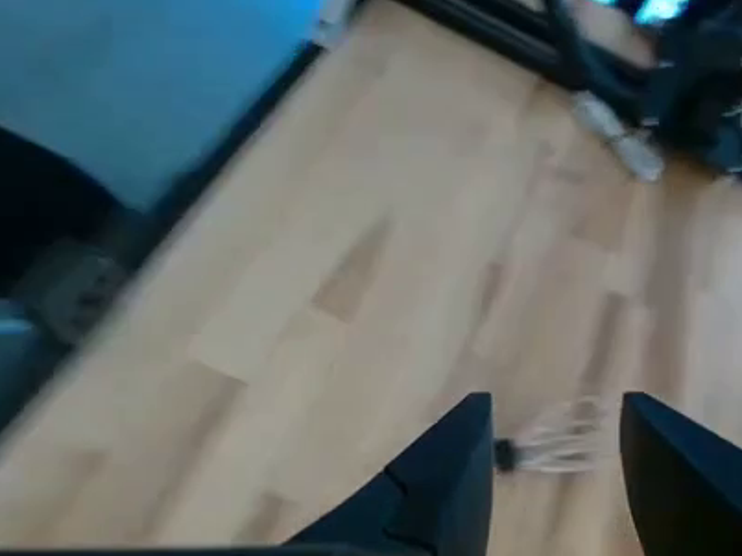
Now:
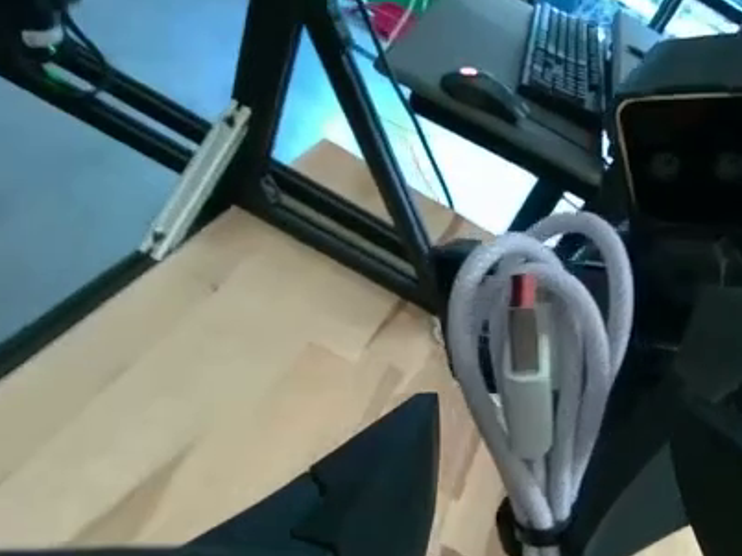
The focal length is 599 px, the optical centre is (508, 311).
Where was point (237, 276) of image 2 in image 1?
[396, 62]
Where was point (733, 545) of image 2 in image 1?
on the gripper
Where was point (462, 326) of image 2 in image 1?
moved
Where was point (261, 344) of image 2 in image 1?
[430, 124]
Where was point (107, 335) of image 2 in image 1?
[307, 118]
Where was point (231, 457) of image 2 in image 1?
[428, 219]
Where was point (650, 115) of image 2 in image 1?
out of view
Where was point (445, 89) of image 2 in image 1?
out of view
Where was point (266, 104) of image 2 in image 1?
out of view
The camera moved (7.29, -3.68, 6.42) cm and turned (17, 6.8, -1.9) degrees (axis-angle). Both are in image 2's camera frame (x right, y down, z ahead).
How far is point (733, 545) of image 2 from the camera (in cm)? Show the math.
In image 1: it moves with the camera, so can't triangulate
Depth by eye ≈ 8.3 cm
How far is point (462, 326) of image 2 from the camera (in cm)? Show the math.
In image 1: it moved, so can't triangulate
Depth by eye ≈ 10.1 cm
